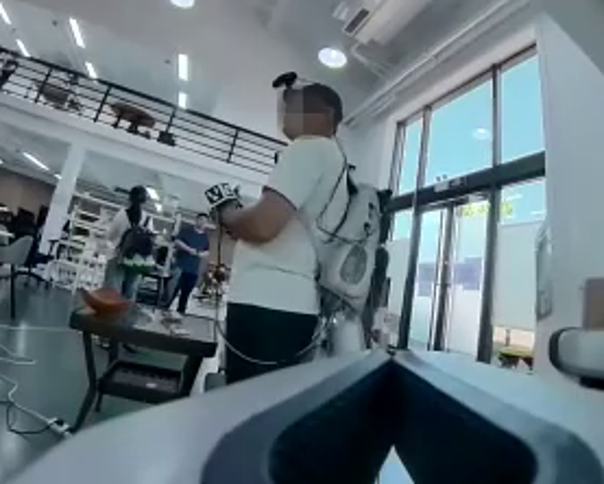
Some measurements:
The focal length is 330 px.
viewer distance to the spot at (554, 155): 2.58m.
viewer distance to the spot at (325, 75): 6.64m.
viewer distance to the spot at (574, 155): 2.37m.
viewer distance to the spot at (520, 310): 3.15m.
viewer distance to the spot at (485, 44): 3.58m.
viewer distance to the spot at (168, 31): 5.87m.
